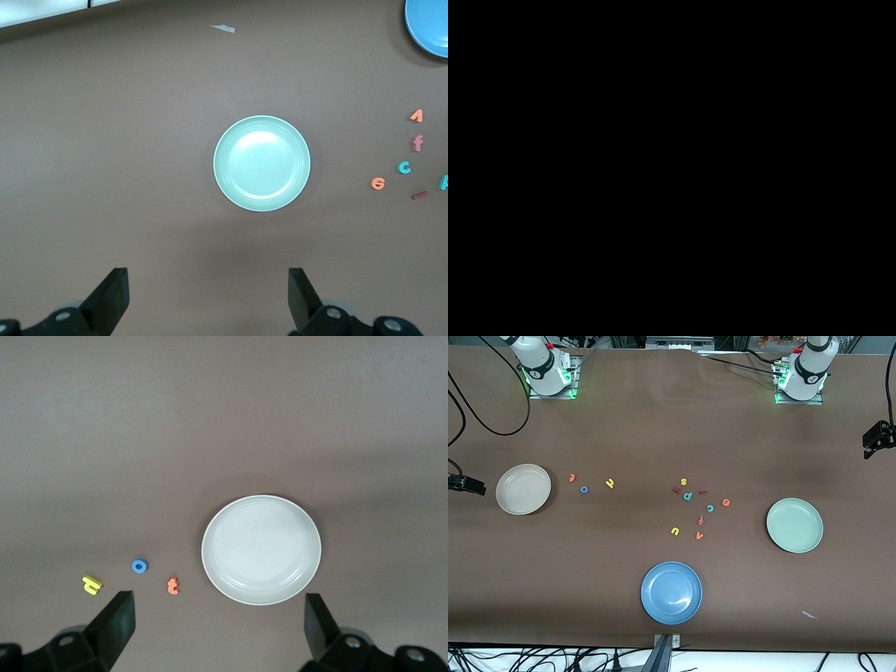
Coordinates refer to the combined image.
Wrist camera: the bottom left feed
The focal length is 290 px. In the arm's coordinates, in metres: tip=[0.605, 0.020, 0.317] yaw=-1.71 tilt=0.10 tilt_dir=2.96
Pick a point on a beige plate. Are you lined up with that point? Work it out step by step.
Beige plate: at (262, 549)
Spot straight below the gripper: (233, 488)
Gap right in the picture ~ 0.047 m
Gap up in the picture ~ -0.107 m
Picture right, in the arm's axes = (cos(yaw), sin(yaw)) = (cos(-1.71), sin(-1.71)) = (-0.139, -0.990)
Picture up, in the arm's axes = (-sin(yaw), cos(yaw)) = (0.990, -0.139)
Move = gap right * picture right + gap up * picture up = 0.047 * (-0.139, -0.990) + (-0.107) * (0.990, -0.139) = (-0.112, -0.032) m
New position = tip + move = (0.605, 0.020) + (-0.112, -0.032) = (0.493, -0.012) m
Length of the move = sqrt((-0.112)**2 + (-0.032)**2) = 0.116 m
Lined up (within 0.02 m)? 0.116 >= 0.02, so no
